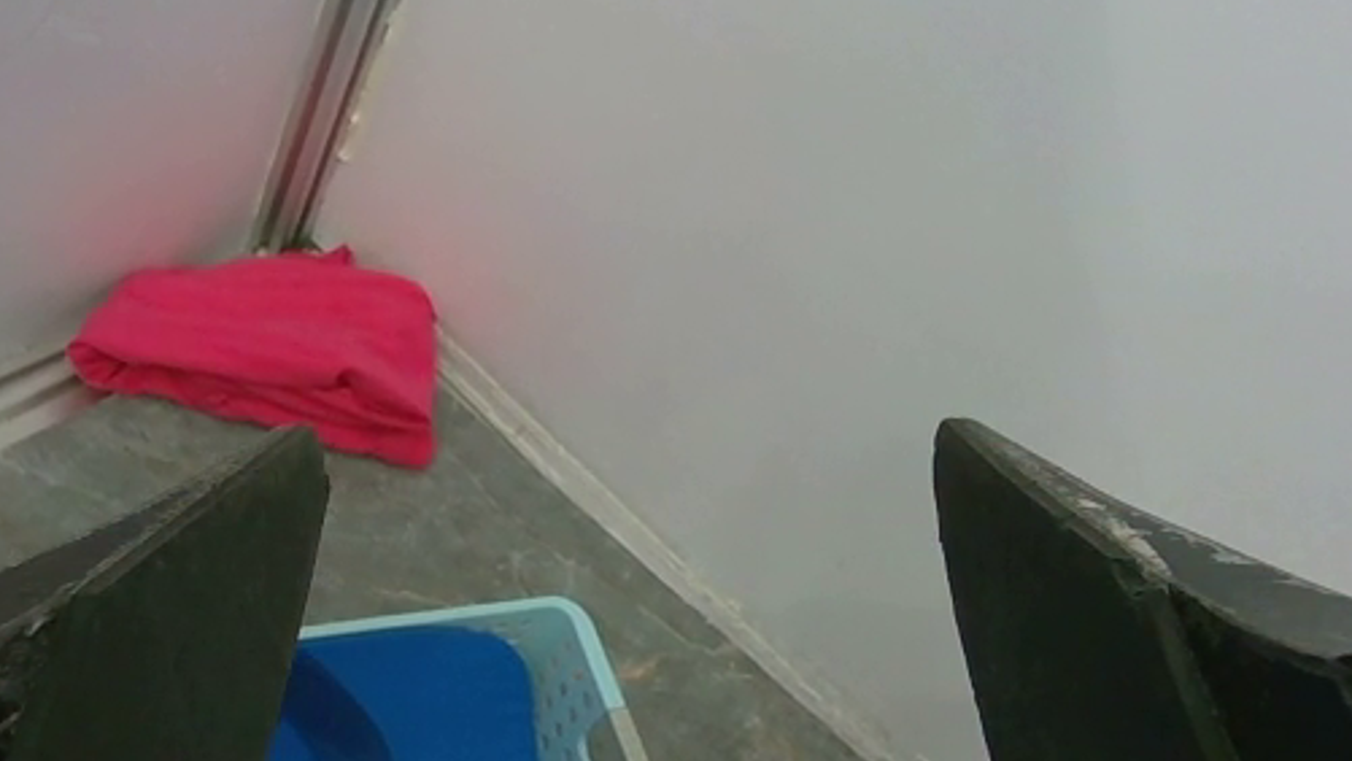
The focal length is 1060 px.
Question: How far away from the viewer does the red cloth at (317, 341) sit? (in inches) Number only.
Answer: 25.0

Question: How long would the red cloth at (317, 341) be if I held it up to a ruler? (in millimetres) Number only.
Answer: 203

